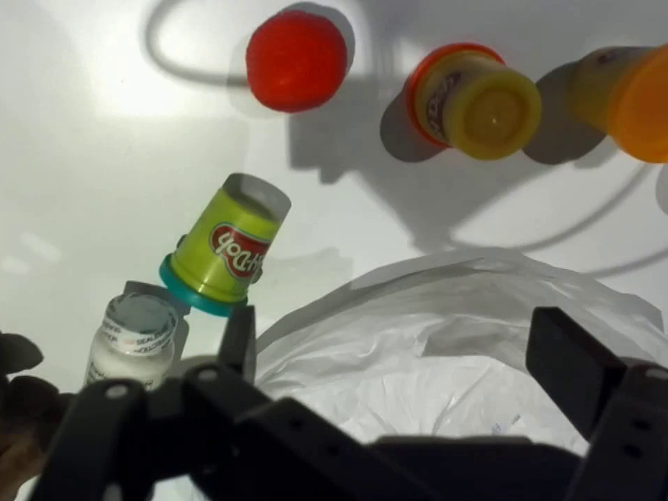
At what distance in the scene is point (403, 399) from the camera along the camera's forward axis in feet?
0.993

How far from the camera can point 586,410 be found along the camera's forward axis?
0.436ft

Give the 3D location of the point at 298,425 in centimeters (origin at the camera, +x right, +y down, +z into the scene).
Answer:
(-0.6, 3.1, 9.0)

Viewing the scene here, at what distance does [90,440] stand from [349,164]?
213 mm

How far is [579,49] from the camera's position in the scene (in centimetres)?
26.5

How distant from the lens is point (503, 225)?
30.8 centimetres

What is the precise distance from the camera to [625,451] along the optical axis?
0.087 m

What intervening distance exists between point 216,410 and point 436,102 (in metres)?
0.180

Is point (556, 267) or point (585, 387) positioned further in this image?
point (556, 267)

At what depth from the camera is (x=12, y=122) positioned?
25.0 cm

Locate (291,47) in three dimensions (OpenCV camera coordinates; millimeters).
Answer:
(-18, -83, 208)

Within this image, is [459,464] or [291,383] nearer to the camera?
[459,464]

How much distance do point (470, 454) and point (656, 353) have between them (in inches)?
9.65

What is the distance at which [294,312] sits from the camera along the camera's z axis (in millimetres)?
321

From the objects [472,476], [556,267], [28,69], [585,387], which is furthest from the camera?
[556,267]

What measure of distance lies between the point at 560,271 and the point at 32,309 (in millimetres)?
320

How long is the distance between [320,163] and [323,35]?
0.079 metres

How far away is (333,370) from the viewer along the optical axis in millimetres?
280

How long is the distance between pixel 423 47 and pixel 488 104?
0.059 metres

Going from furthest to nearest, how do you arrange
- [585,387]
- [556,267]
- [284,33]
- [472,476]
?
1. [556,267]
2. [284,33]
3. [585,387]
4. [472,476]

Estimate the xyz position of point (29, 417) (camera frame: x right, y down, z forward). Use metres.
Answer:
(-0.191, 0.105, 0.307)

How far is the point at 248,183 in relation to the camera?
10.95 inches
